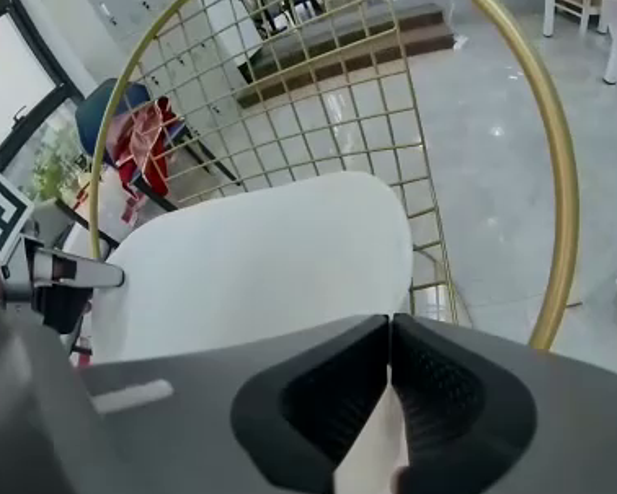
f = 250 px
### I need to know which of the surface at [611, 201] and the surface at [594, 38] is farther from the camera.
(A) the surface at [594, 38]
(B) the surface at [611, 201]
A

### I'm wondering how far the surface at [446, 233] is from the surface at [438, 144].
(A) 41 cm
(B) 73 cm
A

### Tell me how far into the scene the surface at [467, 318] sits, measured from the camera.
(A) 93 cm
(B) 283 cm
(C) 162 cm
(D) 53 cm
D

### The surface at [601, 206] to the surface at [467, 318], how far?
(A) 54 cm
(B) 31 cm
A

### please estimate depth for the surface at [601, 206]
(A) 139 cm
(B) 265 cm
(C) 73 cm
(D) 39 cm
D

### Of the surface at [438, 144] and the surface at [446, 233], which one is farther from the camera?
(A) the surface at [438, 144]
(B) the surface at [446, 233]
A

